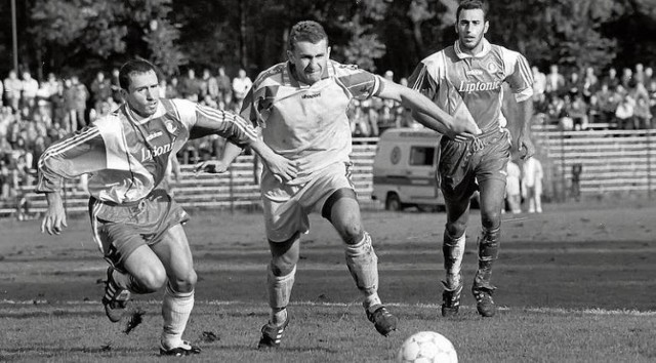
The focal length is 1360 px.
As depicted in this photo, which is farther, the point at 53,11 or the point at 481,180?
the point at 53,11

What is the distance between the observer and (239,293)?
46.3ft

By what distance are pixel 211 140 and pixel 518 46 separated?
43.3 feet

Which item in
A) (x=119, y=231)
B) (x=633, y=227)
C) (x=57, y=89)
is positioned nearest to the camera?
(x=119, y=231)

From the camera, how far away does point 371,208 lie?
3928cm

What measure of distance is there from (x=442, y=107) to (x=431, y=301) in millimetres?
2317

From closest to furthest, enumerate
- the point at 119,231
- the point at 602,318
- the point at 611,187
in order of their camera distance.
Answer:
1. the point at 119,231
2. the point at 602,318
3. the point at 611,187

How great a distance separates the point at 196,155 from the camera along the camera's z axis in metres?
36.4

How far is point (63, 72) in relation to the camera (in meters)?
45.6

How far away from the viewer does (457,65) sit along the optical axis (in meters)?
10.8

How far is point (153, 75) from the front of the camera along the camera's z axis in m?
8.41

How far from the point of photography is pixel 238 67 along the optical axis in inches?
1923

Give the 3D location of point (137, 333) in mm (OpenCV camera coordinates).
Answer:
(-1401, 1121, 10000)

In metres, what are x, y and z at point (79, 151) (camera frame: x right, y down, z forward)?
(-1.54, -0.19, 8.44)

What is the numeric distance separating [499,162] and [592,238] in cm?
1323

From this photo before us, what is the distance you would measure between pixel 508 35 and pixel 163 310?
37339mm

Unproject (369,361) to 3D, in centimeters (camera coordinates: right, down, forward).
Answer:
(25, 108, 812)

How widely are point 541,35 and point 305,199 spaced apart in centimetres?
3810

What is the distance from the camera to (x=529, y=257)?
18.9 meters

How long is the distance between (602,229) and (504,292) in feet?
44.1

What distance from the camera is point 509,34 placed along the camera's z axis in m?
44.9

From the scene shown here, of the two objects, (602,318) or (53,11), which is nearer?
(602,318)

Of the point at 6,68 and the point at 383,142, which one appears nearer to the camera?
the point at 383,142
